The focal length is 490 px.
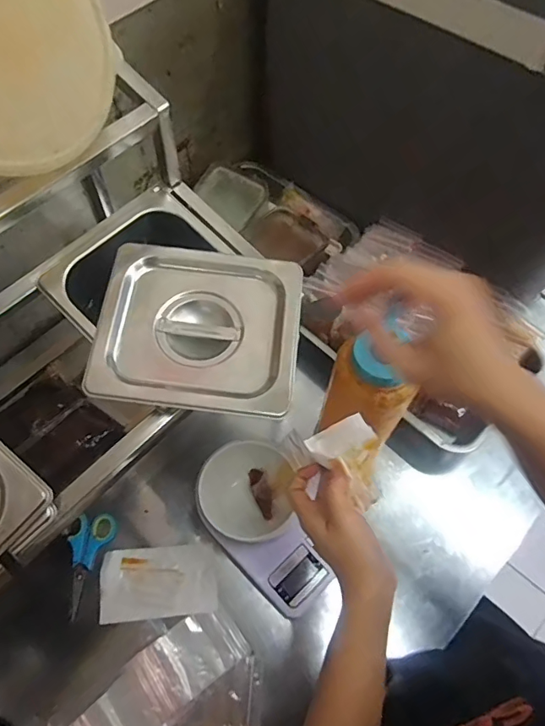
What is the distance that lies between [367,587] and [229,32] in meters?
0.696

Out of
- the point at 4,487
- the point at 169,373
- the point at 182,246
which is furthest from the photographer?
the point at 182,246

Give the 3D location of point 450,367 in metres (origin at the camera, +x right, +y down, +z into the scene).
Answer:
(0.107, 0.004, 0.305)

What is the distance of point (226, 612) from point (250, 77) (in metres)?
0.773

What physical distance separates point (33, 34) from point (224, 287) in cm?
22.7

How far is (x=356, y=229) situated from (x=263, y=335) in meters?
0.400

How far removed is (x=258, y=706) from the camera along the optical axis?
48.3 centimetres

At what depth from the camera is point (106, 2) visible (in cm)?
52.7

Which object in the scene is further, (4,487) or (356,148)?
(356,148)

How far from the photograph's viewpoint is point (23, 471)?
0.357 meters

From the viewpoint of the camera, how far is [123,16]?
556 millimetres

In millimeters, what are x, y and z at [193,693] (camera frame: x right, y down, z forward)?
(-83, 346, 482)

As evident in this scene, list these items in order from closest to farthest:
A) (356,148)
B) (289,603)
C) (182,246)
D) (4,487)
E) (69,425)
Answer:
1. (4,487)
2. (182,246)
3. (289,603)
4. (69,425)
5. (356,148)

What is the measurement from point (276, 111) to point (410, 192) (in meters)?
0.261

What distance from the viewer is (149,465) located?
72.2 centimetres

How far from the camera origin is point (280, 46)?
30.67 inches

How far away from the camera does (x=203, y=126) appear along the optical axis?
2.404 feet

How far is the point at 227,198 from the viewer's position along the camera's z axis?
0.771 meters

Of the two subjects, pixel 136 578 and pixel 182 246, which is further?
pixel 136 578

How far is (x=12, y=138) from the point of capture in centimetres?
33.9

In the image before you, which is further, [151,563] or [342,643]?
[151,563]

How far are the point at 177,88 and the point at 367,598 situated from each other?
64.0 cm

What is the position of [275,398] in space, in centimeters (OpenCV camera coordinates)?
(0.2, 3.1, 40.9)
